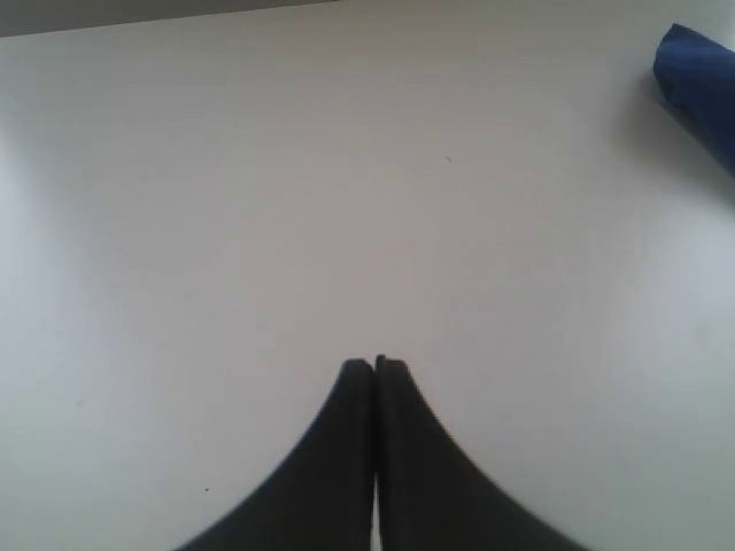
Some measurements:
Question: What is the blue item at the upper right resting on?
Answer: It is resting on the plain, pale flat surface.

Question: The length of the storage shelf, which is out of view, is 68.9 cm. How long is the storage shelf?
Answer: The storage shelf is 68.9 cm long.

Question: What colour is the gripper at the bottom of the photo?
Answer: The gripper is black.

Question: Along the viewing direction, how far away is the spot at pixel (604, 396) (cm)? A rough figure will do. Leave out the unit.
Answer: 27

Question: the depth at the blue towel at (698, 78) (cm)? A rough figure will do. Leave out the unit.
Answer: 42

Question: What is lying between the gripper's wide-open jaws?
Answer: The gripper's jaws are not wide open; they are closed together, with nothing visible between them.

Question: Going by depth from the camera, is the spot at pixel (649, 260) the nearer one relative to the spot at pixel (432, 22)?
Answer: yes

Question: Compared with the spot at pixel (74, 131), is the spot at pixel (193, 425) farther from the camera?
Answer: no

